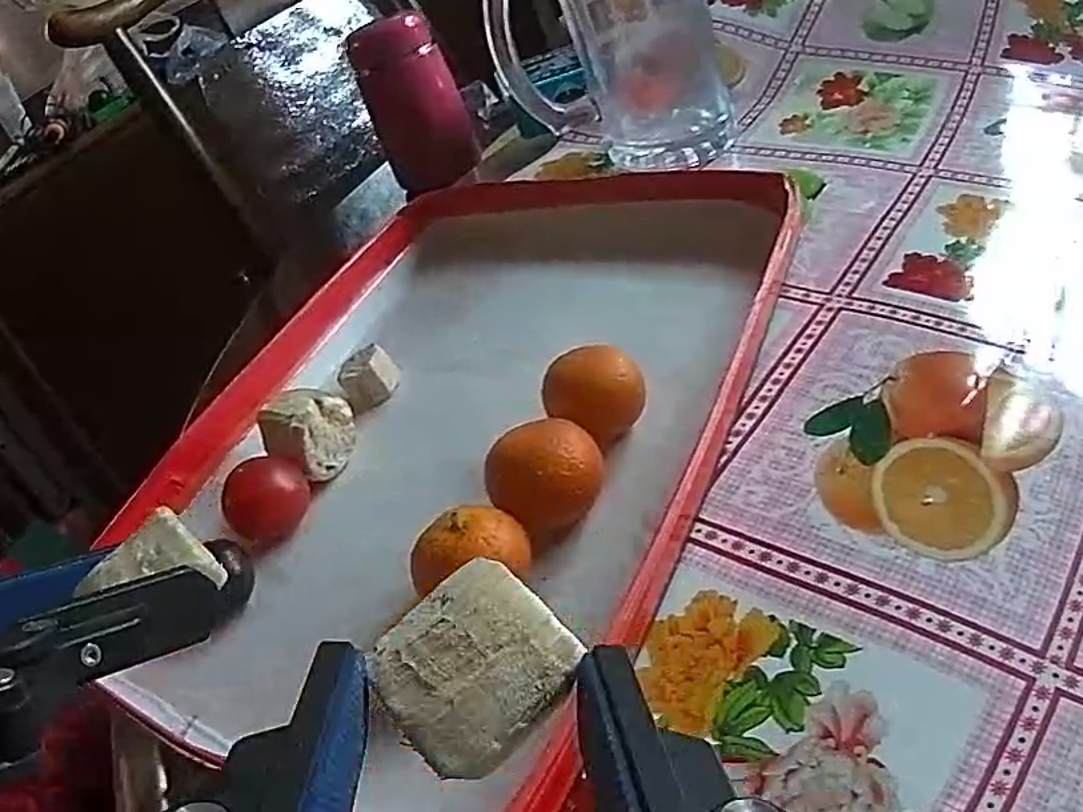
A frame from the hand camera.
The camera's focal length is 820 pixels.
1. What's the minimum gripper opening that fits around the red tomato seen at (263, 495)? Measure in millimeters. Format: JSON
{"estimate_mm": 33}
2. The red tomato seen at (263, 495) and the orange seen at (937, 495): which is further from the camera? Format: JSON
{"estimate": "red tomato"}
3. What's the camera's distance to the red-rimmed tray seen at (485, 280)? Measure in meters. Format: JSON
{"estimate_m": 0.391}
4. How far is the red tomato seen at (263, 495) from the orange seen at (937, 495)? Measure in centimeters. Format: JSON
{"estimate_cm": 22.4}
